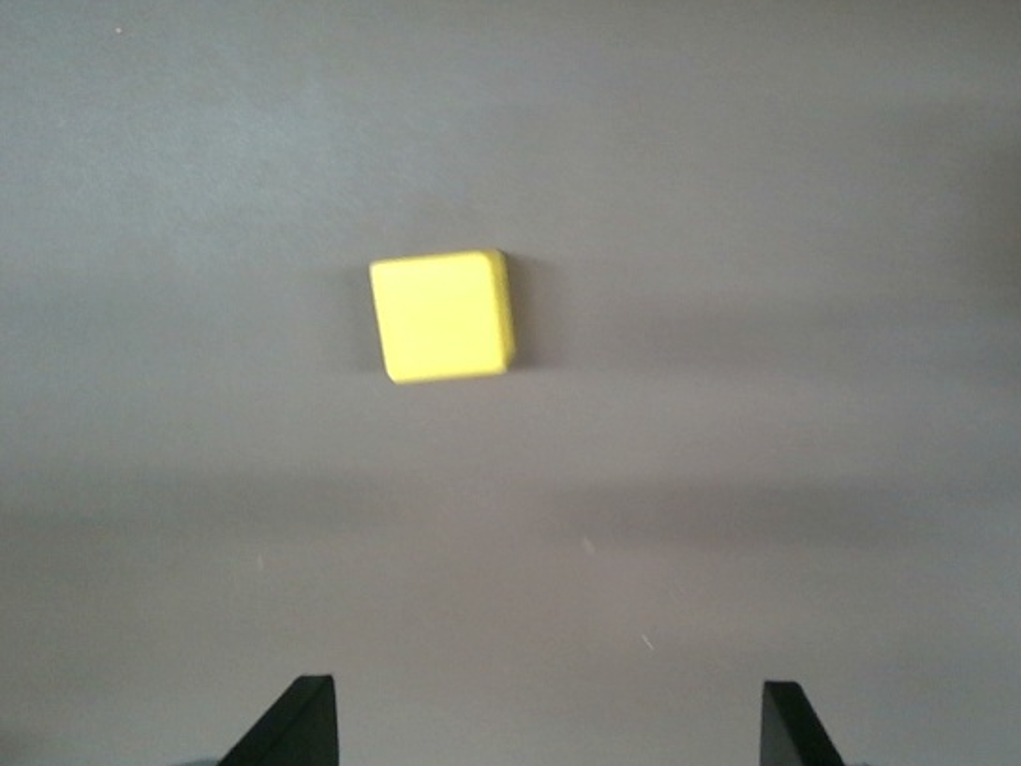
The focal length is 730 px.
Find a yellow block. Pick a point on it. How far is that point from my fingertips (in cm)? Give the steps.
Where the fingertips would meet: pixel (556, 699), depth ≈ 16.4 cm
Yellow block: pixel (443, 309), depth ≈ 29.1 cm
Forward = object depth - fingertip depth = 29.1 - 16.4 = 12.7 cm
Right of the fingertips ≈ -5.4 cm
Down from the fingertips ≈ -11.0 cm
Distance = sqrt(forward^2 + right^2 + down^2) = sqrt(12.7^2 + (-5.4)^2 + (-11.0)^2) = 17.6 cm
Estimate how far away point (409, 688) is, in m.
0.400
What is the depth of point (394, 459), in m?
0.365
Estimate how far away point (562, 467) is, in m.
0.369
